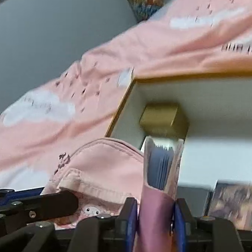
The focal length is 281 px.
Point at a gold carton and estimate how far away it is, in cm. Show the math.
Location: (162, 118)
Edge pixels: (140, 116), (189, 122)
Size in the image = √((189 − 140)² + (122 − 116)²) = 49 px
Real size ≈ 8.4 cm
Depth = focal length × real size / size in the image = 281 × 8.4 / 49 = 48.2 cm
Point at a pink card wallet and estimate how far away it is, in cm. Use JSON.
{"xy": [156, 208], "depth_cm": 13.2}
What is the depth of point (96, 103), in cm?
65.0
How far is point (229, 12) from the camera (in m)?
0.726
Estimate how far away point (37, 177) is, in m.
0.403
